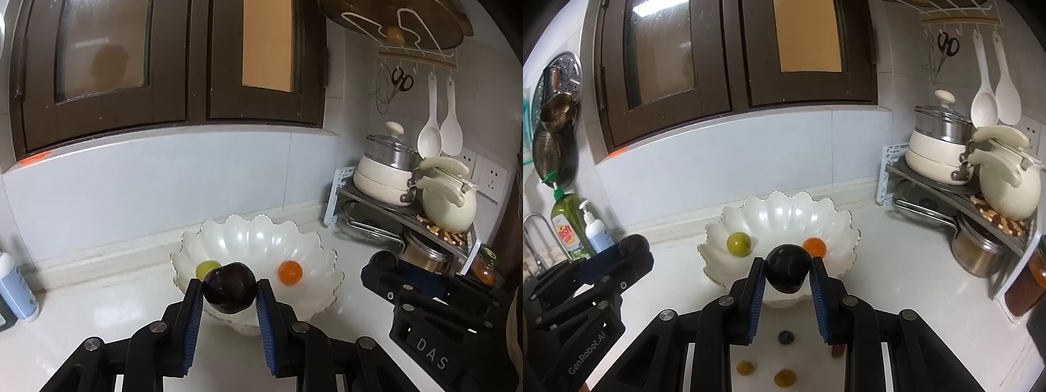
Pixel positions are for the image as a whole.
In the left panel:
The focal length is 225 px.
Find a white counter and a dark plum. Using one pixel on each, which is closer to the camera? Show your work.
White counter: pixel (86, 320), depth ≈ 30.0 cm
Dark plum: pixel (229, 287), depth ≈ 11.1 cm
Compare the depths: 11.1 < 30.0
Closer: dark plum
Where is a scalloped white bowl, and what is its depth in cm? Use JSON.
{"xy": [319, 251], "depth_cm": 40.1}
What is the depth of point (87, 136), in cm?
33.2
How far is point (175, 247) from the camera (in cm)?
44.5
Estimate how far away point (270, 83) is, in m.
0.458
